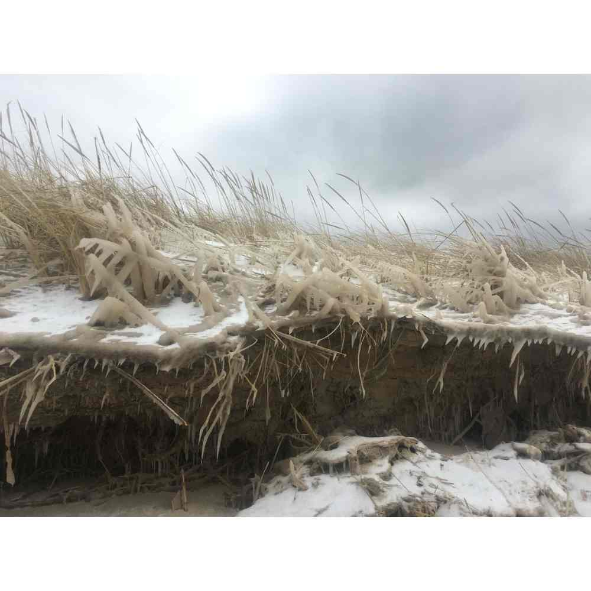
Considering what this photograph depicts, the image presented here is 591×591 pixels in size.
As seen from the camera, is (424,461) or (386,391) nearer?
(424,461)

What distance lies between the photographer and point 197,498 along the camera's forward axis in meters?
1.21

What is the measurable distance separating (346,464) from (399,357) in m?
0.39

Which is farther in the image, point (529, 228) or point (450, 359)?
point (529, 228)

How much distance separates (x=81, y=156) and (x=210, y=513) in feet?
4.21

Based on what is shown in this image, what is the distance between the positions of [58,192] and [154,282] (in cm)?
52

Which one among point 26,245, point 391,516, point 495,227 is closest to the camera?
point 391,516

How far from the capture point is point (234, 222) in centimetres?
175

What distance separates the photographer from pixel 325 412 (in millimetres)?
1318

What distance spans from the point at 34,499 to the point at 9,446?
29 centimetres

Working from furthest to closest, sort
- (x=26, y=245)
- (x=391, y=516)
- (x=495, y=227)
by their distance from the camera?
(x=495, y=227) > (x=26, y=245) > (x=391, y=516)

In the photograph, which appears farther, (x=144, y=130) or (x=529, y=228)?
(x=529, y=228)

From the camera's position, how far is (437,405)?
1414mm

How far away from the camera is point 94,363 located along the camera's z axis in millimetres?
1011

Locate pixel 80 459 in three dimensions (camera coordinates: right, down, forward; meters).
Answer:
(-0.68, 0.52, 1.28)

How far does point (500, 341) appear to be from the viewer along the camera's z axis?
1.27 m

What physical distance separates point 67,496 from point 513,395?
1489 mm

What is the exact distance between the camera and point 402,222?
1.66 metres

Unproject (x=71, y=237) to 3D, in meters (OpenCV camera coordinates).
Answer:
(-0.67, -0.17, 1.21)

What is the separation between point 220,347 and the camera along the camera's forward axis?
104 cm

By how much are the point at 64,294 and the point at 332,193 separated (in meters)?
0.99

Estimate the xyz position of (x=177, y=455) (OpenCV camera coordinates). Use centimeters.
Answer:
(-37, 50, 126)

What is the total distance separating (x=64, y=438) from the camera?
125cm
